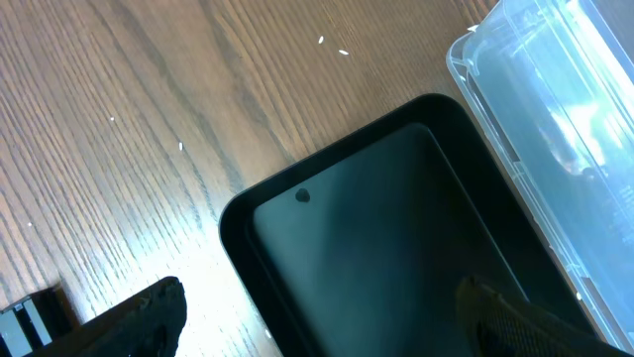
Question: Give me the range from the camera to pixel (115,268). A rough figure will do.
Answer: about 10 in

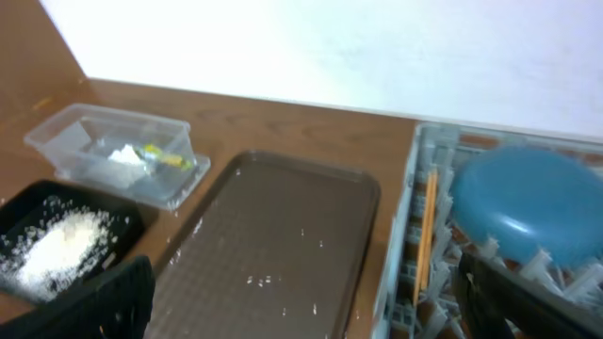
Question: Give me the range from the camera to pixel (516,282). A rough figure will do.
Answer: about 3 in

